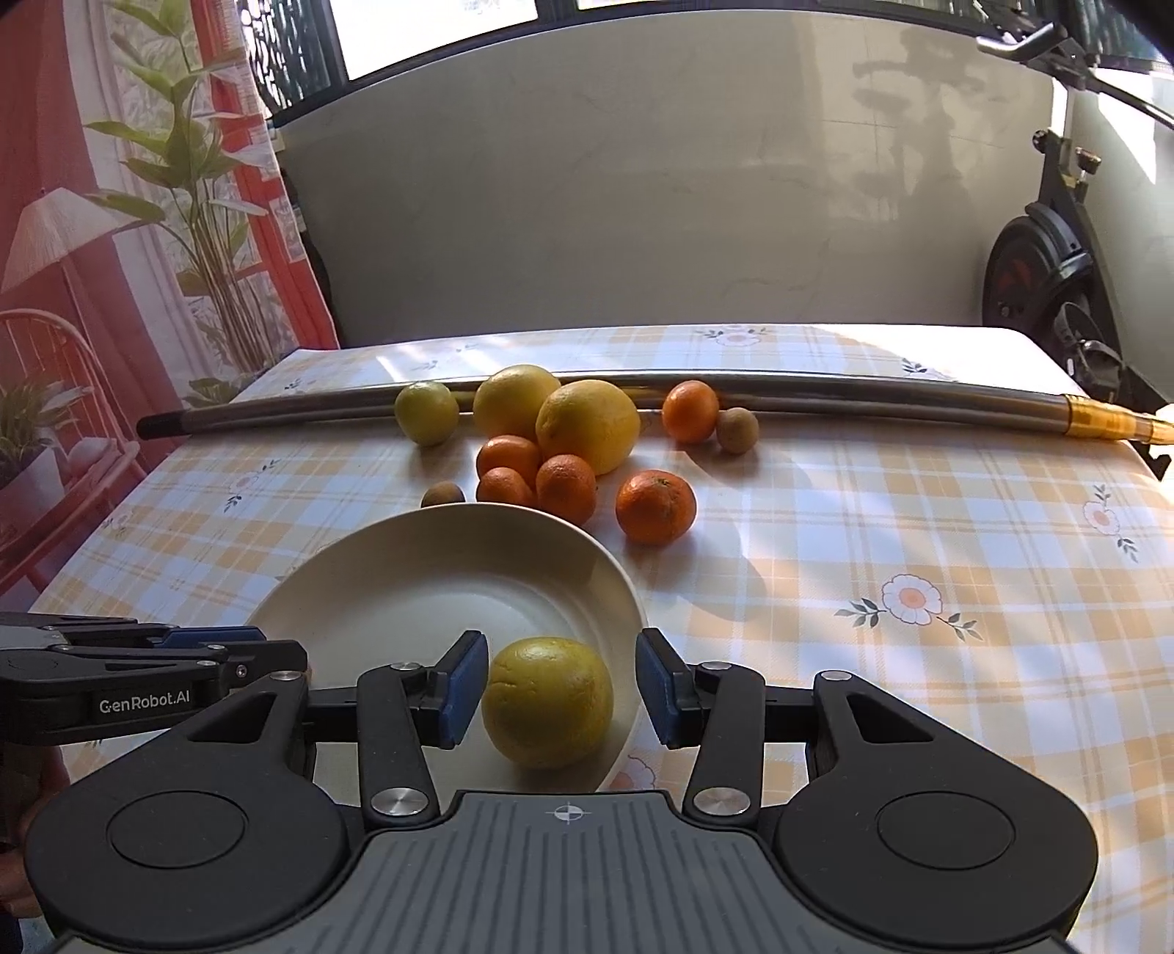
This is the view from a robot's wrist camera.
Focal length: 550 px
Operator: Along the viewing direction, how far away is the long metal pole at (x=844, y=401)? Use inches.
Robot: 13.0 in.
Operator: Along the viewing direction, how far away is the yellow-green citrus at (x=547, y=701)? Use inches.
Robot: 7.0 in.
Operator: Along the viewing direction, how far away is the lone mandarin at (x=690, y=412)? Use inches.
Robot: 13.1 in.
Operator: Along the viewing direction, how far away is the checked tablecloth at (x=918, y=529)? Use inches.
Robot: 9.9 in.
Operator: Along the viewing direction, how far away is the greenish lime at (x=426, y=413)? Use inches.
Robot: 15.2 in.
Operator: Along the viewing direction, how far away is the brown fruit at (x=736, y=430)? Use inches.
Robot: 12.7 in.
